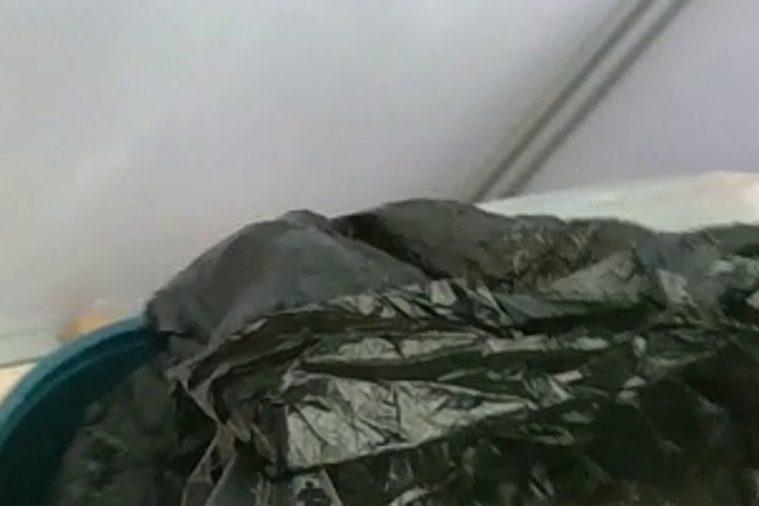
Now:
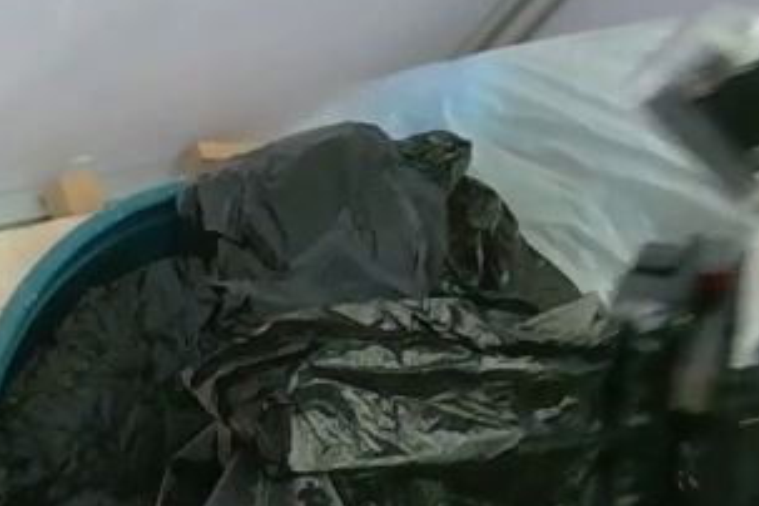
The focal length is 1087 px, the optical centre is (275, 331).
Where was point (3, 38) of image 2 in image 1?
[29, 199]
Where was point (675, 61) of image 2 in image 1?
moved
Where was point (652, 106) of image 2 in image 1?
moved
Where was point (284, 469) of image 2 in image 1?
on the gripper
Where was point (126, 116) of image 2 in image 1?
[139, 265]
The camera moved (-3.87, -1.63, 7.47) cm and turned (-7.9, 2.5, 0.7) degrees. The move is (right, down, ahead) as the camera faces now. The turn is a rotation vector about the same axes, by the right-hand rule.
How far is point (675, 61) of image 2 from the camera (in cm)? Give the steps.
In image 1: it moved, so can't triangulate
Estimated depth ≈ 22.5 cm
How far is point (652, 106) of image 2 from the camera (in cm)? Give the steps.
In image 1: it moved, so can't triangulate
Estimated depth ≈ 22.8 cm
